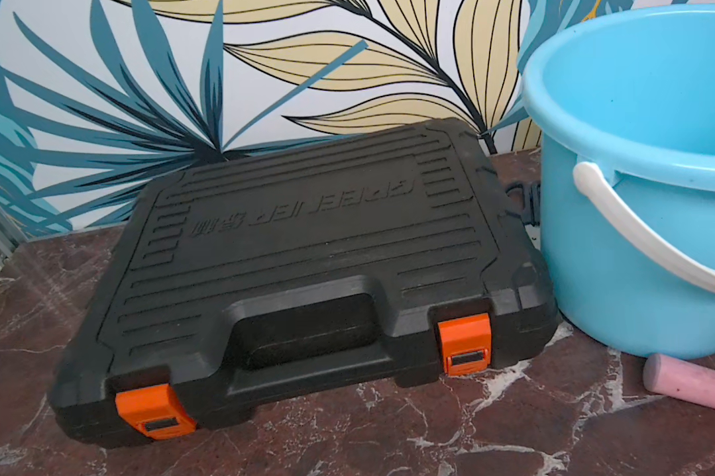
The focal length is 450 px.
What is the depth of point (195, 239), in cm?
39.9
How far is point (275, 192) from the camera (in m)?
0.436
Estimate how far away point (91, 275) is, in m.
0.511
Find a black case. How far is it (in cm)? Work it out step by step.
Pixel: (293, 267)
Opposite edges: (82, 324), (524, 230)
Size in the image = √((524 − 82)² + (324 − 230)²) = 452 px
Actual size ≈ 34.7 cm
Depth = focal length × actual size ÷ size in the image = 450 × 34.7 ÷ 452 = 34.5 cm
